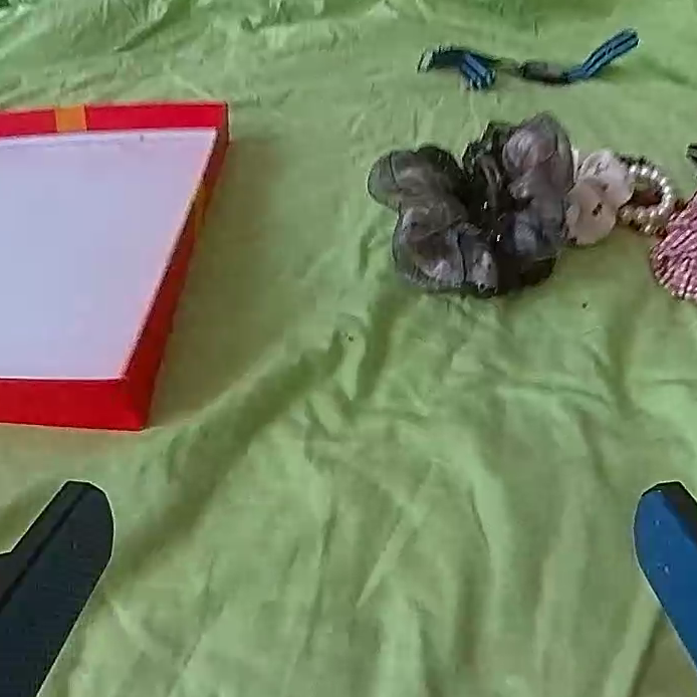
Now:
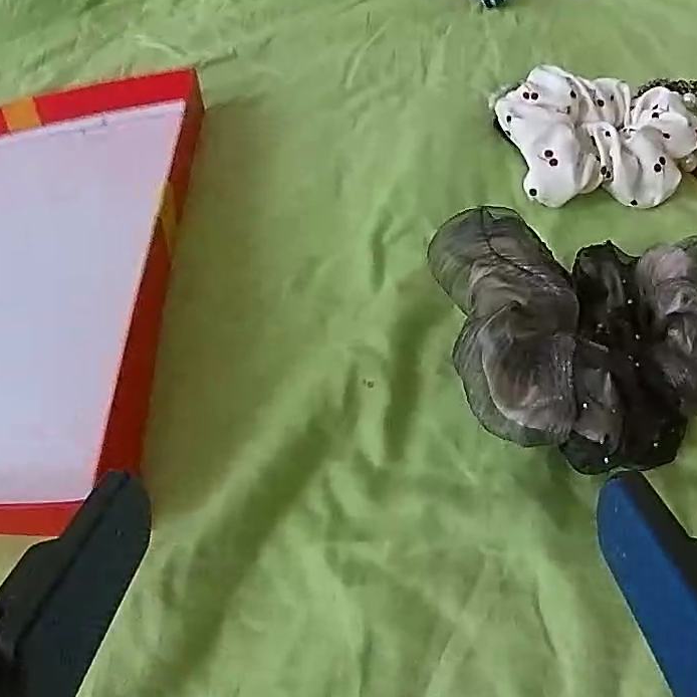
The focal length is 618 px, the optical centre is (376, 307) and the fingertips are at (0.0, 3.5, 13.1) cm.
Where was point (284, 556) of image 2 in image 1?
[269, 450]
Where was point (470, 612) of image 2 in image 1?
[417, 503]
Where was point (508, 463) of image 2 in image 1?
[454, 400]
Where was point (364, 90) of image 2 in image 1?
[363, 141]
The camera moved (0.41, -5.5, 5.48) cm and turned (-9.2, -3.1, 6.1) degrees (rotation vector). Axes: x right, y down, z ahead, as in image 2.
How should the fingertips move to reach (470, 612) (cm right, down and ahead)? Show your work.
Same point in image 1: (417, 503)
Lens distortion: too large to triangulate
Depth by eye ≈ 15.8 cm
Right of the camera ≈ 2.6 cm
Down from the camera ≈ 8.6 cm
Offset = (right, down, depth) - fingertips = (2.6, 8.6, 15.8) - (0.0, 3.5, 13.1) = (2.6, 5.1, 2.7) cm
Between the fingers? no
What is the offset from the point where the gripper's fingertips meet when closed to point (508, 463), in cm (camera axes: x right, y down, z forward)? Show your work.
Same point in image 1: (454, 400)
Lens distortion: small
Without the rotation = (454, 400) rotated by (9.2, 3.1, -6.1) degrees = (491, 290)
Parallax in y = 290 - 463 = -173 px
Pixels from centre = 290 - 307 = -17 px
Depth = (focal length · move down - pixels from centre · move ahead) / parallax = (618 · (-5.5) - (-17) · 5.48) / (-173) = (-3399 - (-93.16)) / (-173) = -3305.84 / (-173) = 19.1 cm
Right of the camera ≈ 4.2 cm
Down from the camera ≈ 5.0 cm
Offset = (right, down, depth) - fingertips = (4.2, 5.0, 19.1) - (0.0, 3.5, 13.1) = (4.2, 1.5, 6.0) cm
Between the fingers? no
